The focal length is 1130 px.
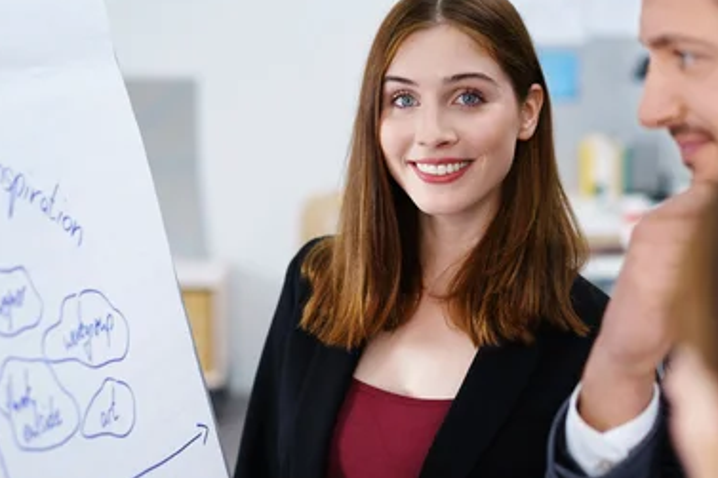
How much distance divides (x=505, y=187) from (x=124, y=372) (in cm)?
66

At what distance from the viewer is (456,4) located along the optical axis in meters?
1.49

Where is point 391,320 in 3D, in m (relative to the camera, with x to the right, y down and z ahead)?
(0.05, 0.11, 1.57)

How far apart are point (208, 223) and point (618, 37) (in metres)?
1.76

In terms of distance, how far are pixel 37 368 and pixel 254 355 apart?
3538mm

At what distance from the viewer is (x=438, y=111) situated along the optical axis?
149cm

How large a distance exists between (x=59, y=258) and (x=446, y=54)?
0.61m

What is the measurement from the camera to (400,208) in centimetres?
163

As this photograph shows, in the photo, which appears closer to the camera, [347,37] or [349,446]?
[349,446]

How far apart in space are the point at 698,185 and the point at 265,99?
351 centimetres

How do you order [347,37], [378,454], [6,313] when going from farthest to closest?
[347,37] > [378,454] > [6,313]

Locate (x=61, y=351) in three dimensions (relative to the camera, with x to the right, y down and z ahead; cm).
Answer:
(-28, 11, 108)

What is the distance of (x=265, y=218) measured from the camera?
448 centimetres

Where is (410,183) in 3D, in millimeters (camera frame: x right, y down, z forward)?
(69, -74, 1520)

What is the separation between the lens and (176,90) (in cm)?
443

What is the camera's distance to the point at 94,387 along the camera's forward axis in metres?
1.11

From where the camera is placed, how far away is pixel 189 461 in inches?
47.9

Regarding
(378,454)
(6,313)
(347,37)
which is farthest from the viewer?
(347,37)

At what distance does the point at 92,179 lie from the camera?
1.16 metres

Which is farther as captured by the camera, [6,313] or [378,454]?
[378,454]

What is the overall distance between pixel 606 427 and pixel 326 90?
136 inches

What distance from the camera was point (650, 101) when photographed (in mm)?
1012
